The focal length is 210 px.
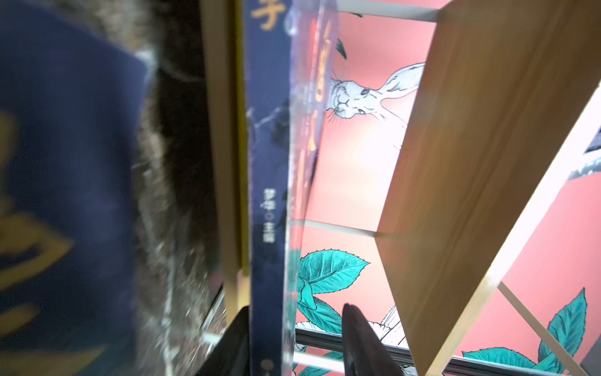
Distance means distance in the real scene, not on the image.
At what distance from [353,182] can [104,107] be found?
1.559ft

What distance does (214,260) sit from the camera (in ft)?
0.66

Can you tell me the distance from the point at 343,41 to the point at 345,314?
0.43 metres

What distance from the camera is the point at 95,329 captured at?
0.07 meters

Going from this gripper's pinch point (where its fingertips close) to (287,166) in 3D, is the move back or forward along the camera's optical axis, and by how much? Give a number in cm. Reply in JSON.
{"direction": "back", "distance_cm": 3.9}

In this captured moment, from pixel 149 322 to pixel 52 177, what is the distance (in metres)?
0.10

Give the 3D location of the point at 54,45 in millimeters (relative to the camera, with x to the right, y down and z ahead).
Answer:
(-58, -33, 50)

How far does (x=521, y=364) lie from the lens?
2.162 feet

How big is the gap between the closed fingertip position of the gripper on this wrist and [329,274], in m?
0.55

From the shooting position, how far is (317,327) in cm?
69.7

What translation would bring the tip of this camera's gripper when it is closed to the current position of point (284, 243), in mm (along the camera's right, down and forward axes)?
(-5, -37, -32)

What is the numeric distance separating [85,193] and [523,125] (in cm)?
20.1

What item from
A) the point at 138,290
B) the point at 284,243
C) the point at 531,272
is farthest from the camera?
the point at 531,272

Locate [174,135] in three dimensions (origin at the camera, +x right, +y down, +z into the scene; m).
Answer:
(-0.072, -0.031, 0.123)

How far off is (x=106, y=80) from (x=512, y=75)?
20.2 centimetres

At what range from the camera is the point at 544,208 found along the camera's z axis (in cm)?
10.8

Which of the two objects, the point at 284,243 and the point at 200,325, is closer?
the point at 284,243

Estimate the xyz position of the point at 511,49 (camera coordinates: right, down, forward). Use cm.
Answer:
(13.5, -8.4, 13.2)

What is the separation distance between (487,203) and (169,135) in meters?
0.20

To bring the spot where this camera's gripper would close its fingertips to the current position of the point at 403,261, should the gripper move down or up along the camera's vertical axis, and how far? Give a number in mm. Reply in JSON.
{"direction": "down", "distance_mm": 22}

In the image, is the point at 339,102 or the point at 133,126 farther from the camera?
the point at 339,102

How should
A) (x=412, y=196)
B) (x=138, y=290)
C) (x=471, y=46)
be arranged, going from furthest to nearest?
(x=412, y=196) → (x=471, y=46) → (x=138, y=290)

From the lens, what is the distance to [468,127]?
0.16 metres

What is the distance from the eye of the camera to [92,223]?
66 mm

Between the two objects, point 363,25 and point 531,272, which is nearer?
point 363,25

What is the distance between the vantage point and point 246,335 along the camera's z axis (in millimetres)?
76

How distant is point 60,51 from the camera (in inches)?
2.01
